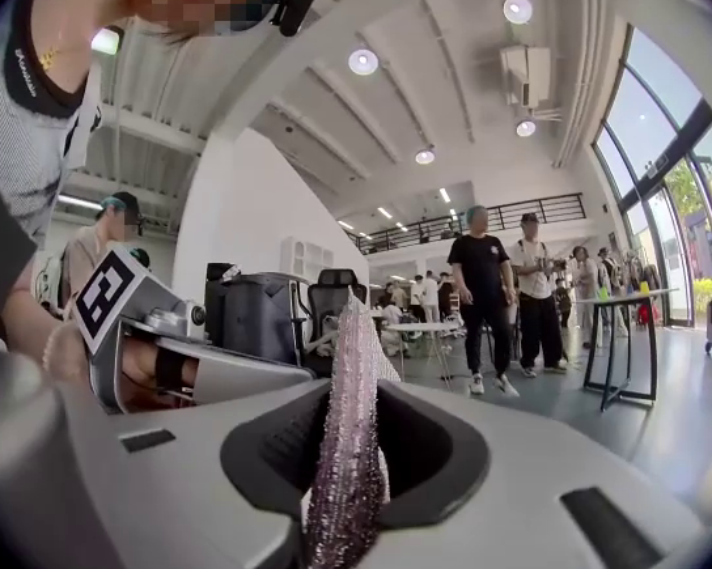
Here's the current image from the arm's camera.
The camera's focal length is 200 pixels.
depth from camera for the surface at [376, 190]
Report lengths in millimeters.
I'd estimate 6322mm.

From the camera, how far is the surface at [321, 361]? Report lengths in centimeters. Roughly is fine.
Depth: 128cm.

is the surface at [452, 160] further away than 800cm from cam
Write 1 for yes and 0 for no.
0

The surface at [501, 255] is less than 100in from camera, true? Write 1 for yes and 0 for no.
1

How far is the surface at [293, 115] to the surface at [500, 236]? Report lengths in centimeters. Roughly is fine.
I get 627cm.

